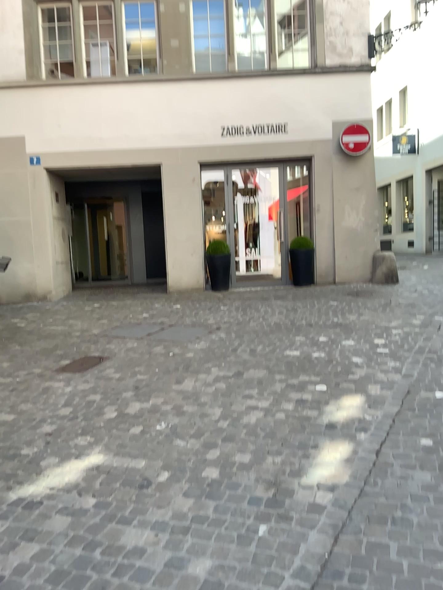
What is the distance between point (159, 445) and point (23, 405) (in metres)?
1.40

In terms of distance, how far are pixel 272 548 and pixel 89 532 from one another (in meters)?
0.82

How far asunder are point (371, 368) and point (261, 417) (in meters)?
1.31

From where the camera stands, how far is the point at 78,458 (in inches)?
115

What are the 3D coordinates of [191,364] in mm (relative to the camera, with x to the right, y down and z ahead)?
(-289, 665, 4617)

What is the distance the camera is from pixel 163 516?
231 centimetres

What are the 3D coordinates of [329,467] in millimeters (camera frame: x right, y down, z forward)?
(576, 936, 2639)

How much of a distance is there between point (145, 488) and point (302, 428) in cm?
109

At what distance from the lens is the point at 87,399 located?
3.87 metres

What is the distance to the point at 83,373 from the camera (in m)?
4.51

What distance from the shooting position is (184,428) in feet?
10.6

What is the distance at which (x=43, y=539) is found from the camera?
2201 mm

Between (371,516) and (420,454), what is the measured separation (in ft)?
2.16

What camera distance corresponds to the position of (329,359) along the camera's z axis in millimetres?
4500

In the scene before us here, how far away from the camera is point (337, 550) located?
6.56 ft

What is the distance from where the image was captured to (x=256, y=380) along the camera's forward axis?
4078 mm

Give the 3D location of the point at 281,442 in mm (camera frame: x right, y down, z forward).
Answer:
(355, 898, 2963)
